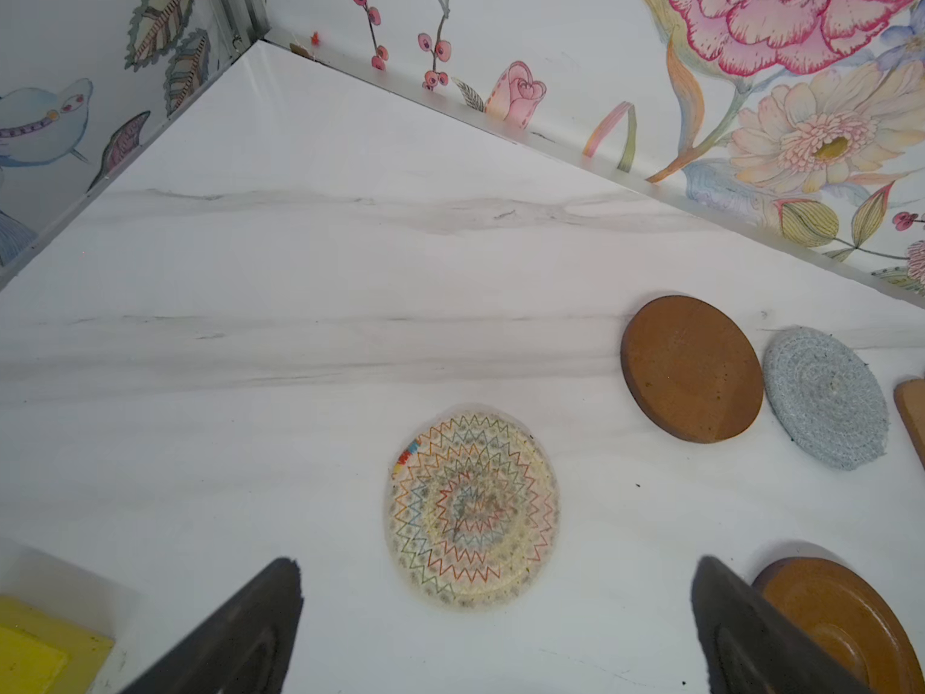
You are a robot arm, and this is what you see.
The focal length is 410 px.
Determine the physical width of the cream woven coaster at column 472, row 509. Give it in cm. I'd estimate 10.3 cm.
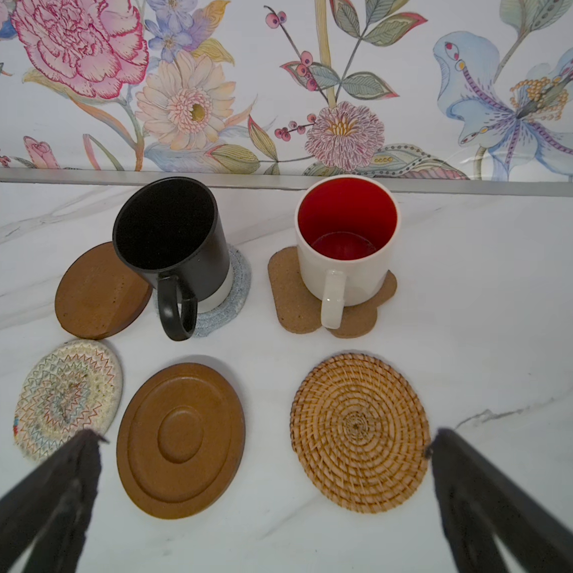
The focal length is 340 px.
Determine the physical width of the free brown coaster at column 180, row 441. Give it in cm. I'd estimate 10.8 cm.
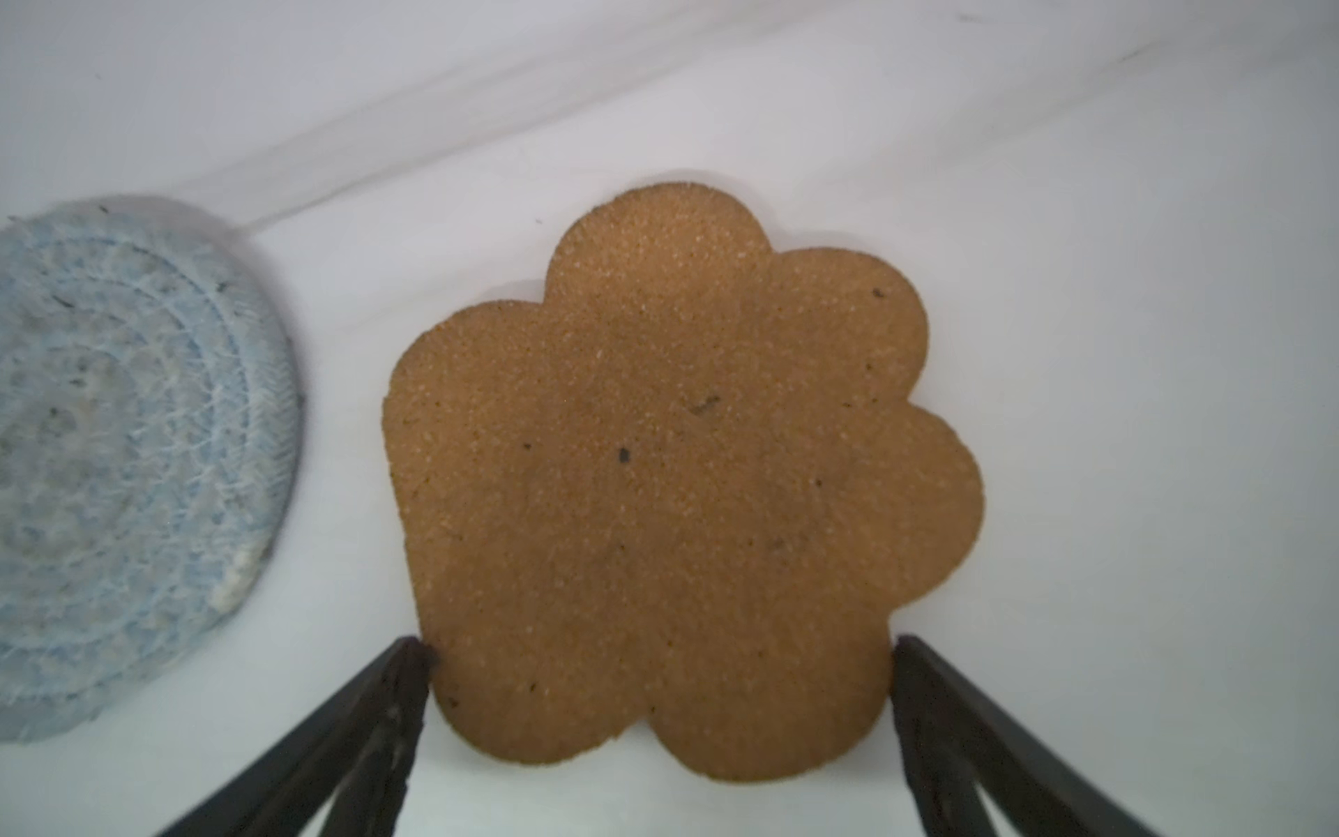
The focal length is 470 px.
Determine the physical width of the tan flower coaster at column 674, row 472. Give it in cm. I'd estimate 11.5 cm.
